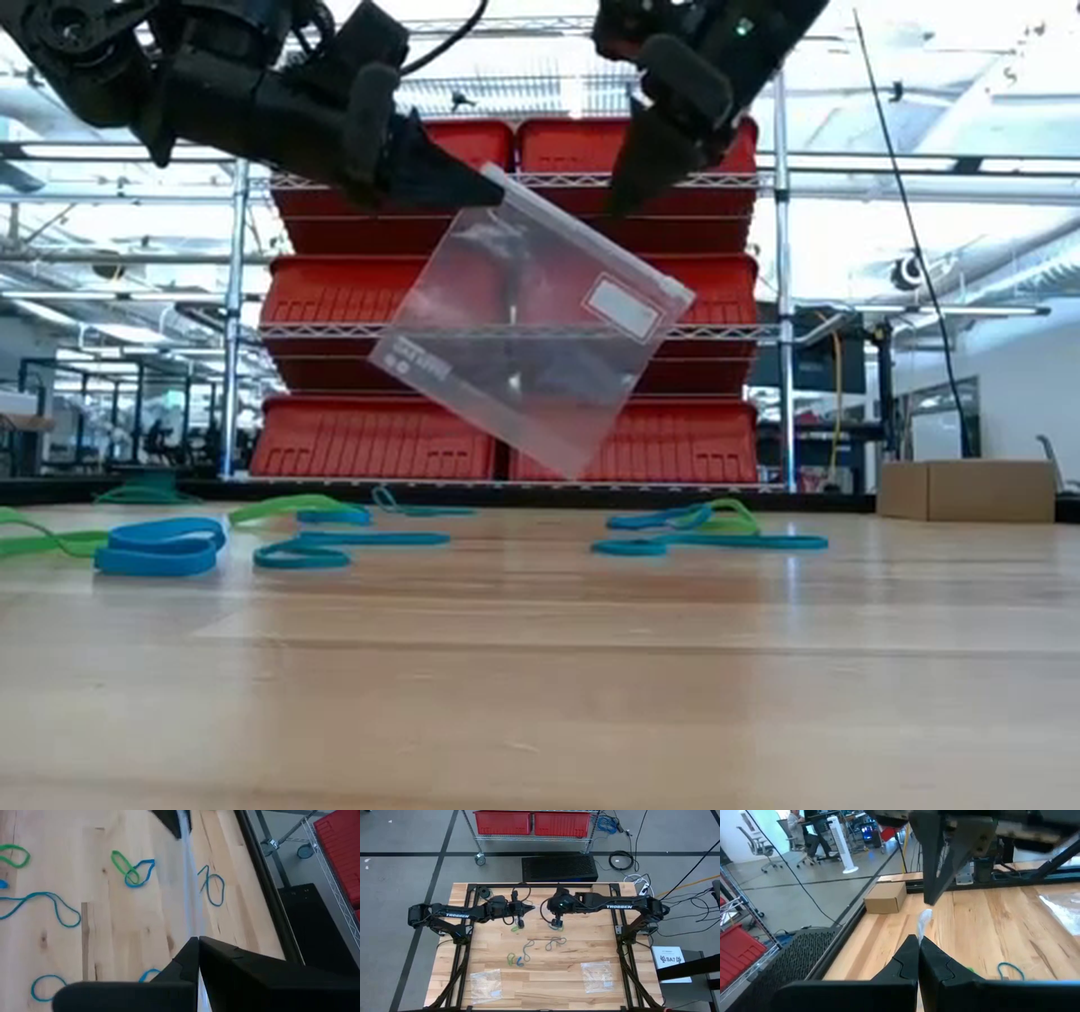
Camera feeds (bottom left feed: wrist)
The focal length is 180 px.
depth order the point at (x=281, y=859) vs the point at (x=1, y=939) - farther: the point at (x=281, y=859)
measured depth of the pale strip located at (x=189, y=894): 35.0 cm
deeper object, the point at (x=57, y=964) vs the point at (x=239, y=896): the point at (x=239, y=896)
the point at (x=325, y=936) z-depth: 59.6 cm
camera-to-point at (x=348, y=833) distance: 97.1 cm
